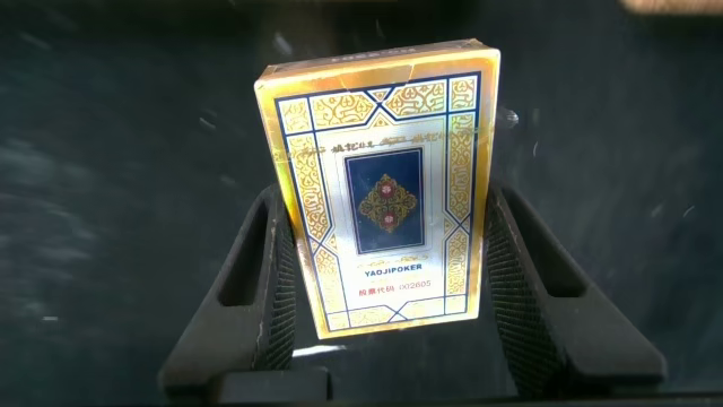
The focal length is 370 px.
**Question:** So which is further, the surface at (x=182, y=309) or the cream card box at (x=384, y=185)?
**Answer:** Looks like the surface at (x=182, y=309).

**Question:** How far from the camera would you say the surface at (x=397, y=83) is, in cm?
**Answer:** Looks like 8.2 centimetres.

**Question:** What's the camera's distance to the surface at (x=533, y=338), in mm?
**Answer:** About 71 millimetres.

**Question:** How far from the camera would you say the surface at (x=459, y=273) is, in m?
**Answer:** I'd estimate 0.114 metres.

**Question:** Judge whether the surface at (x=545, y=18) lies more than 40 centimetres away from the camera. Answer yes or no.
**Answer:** No

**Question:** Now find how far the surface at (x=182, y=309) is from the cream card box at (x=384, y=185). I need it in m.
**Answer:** Around 0.183 metres, point to point.

